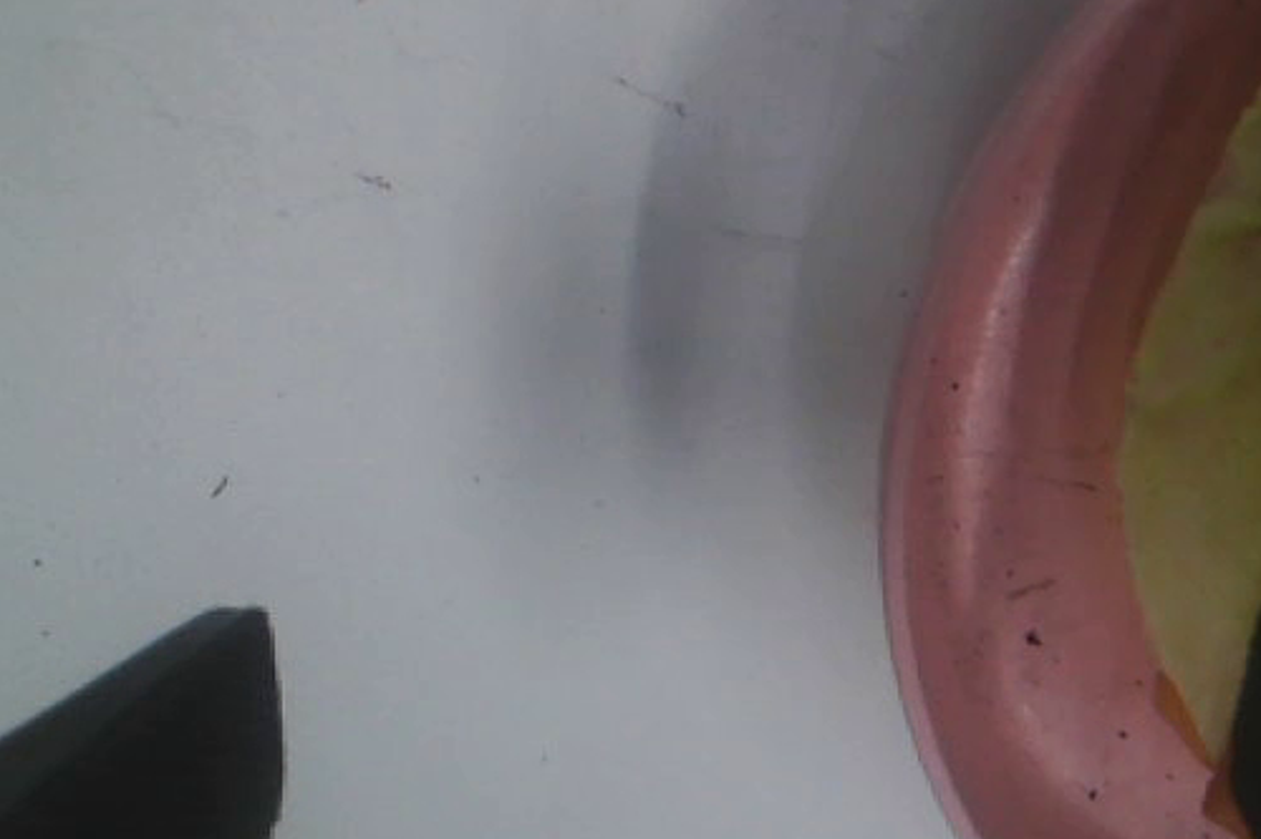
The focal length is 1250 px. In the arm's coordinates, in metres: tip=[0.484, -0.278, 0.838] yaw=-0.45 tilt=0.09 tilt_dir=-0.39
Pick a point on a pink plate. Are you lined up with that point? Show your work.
Pink plate: pixel (1068, 784)
Going straight down, the gripper lands at: (704, 385)
Offset right in the image: about 0.060 m
Offset up in the image: about -0.070 m
Image right, in the arm's axes = (cos(yaw), sin(yaw)) = (cos(-0.45), sin(-0.45)) = (0.900, -0.435)
Image up, in the arm's axes = (-sin(yaw), cos(yaw)) = (0.435, 0.900)
Move = offset right * image right + offset up * image up = 0.060 * (0.900, -0.435) + (-0.070) * (0.435, 0.900) = (0.024, -0.089) m
Goal = tip + move = (0.484, -0.278) + (0.024, -0.089) = (0.508, -0.367) m
Distance to move = sqrt(0.024^2 + (-0.089)^2) = 0.092 m
Lined up (within 0.02 m)? 0.092 >= 0.02, so no
